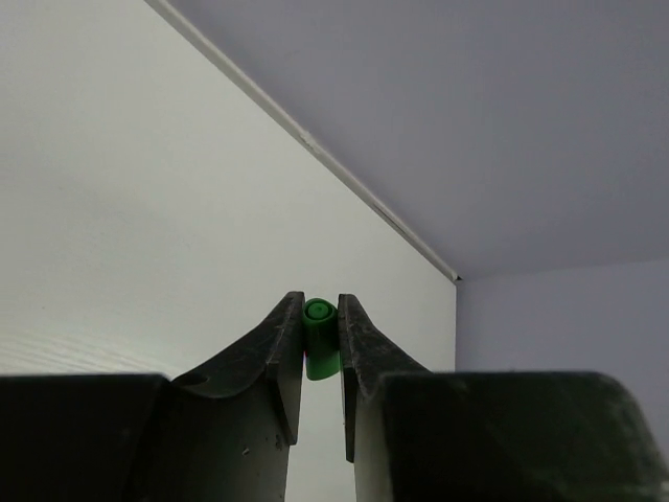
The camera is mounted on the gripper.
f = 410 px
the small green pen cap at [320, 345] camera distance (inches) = 5.3
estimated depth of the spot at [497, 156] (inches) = 22.0
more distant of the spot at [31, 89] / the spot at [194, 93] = spot at [194, 93]
